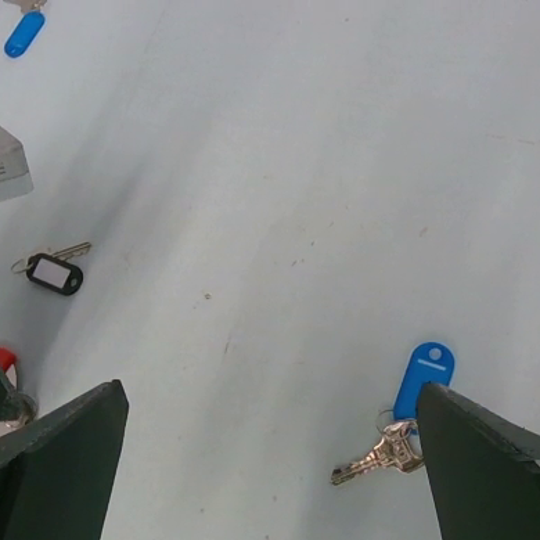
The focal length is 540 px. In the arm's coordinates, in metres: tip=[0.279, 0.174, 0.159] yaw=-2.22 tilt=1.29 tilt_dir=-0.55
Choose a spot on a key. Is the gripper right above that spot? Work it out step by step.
Key: pixel (393, 452)
Going straight down, the gripper lands at: (357, 467)
Gap right in the image ≈ 0.018 m
Gap up in the image ≈ 0.006 m
Image right, in the arm's axes = (cos(yaw), sin(yaw)) = (cos(-2.22), sin(-2.22)) = (-0.605, -0.797)
Image up, in the arm's axes = (-sin(yaw), cos(yaw)) = (0.797, -0.605)
Move = gap right × image right + gap up × image up = 0.018 × (-0.605, -0.797) + 0.006 × (0.797, -0.605) = (-0.006, -0.018) m
Target = tip + move = (0.279, 0.174) + (-0.006, -0.018) = (0.273, 0.156) m
Distance to move = √((-0.006)² + (-0.018)²) = 0.019 m
Lined up (within 0.02 m)? 0.019 < 0.02, so yes
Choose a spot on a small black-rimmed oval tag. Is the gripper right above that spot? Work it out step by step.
Small black-rimmed oval tag: pixel (49, 272)
Going straight down, the gripper lands at: (357, 467)
Gap right in the image ≈ -0.203 m
Gap up in the image ≈ 0.138 m
Image right, in the arm's axes = (cos(yaw), sin(yaw)) = (cos(-2.22), sin(-2.22)) = (-0.605, -0.797)
Image up, in the arm's axes = (-sin(yaw), cos(yaw)) = (0.797, -0.605)
Move = gap right × image right + gap up × image up = -0.203 × (-0.605, -0.797) + 0.138 × (0.797, -0.605) = (0.233, 0.078) m
Target = tip + move = (0.279, 0.174) + (0.233, 0.078) = (0.512, 0.252) m
Distance to move = √(0.233² + 0.078²) = 0.246 m
Lined up (within 0.02 m)? 0.246 ≥ 0.02, so no
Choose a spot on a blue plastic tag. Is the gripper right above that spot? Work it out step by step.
Blue plastic tag: pixel (432, 362)
Going straight down, the gripper lands at: (357, 467)
Gap right in the image ≈ 0.042 m
Gap up in the image ≈ 0.049 m
Image right, in the arm's axes = (cos(yaw), sin(yaw)) = (cos(-2.22), sin(-2.22)) = (-0.605, -0.797)
Image up, in the arm's axes = (-sin(yaw), cos(yaw)) = (0.797, -0.605)
Move = gap right × image right + gap up × image up = 0.042 × (-0.605, -0.797) + 0.049 × (0.797, -0.605) = (0.014, -0.063) m
Target = tip + move = (0.279, 0.174) + (0.014, -0.063) = (0.293, 0.111) m
Distance to move = √(0.014² + (-0.063)²) = 0.065 m
Lined up (within 0.02 m)? 0.065 ≥ 0.02, so no
